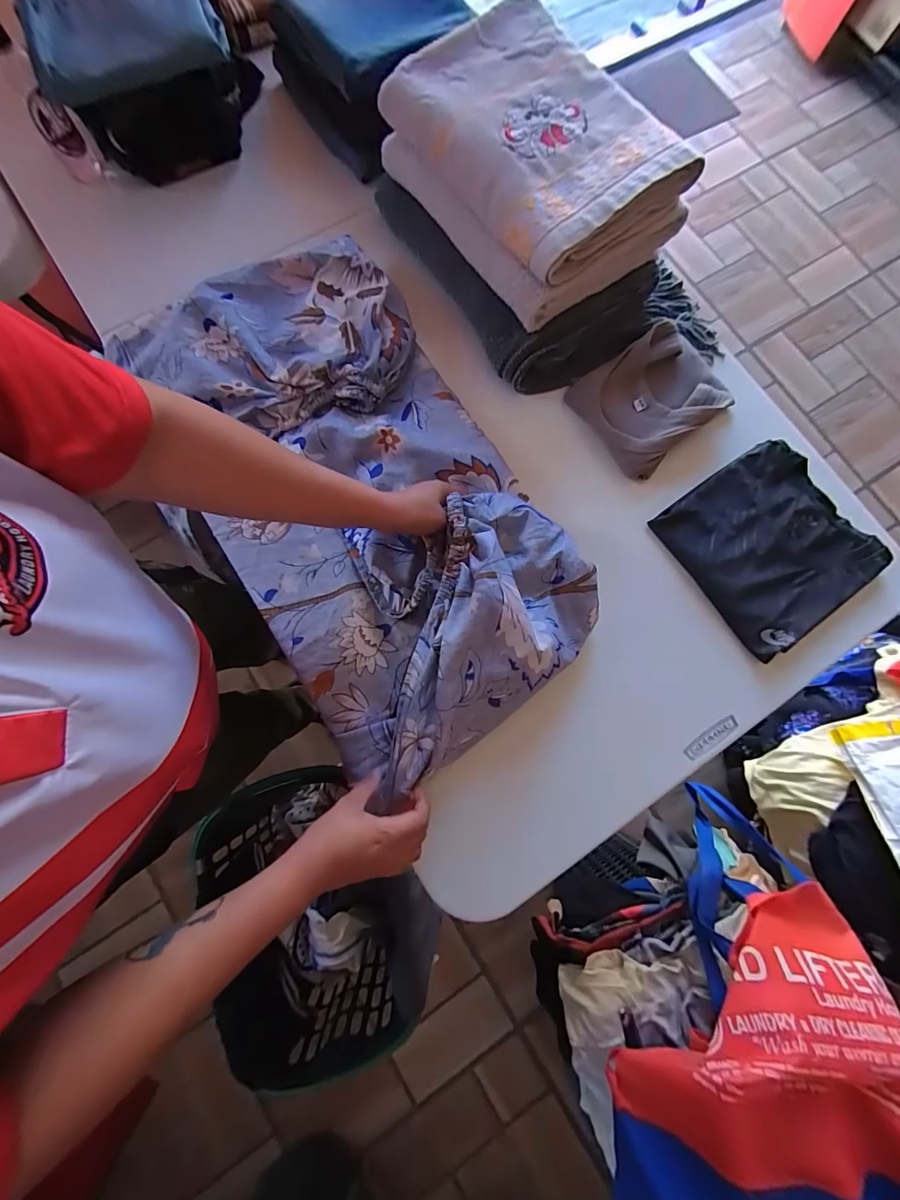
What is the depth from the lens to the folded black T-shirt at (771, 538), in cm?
55.3
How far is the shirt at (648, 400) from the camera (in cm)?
57.6
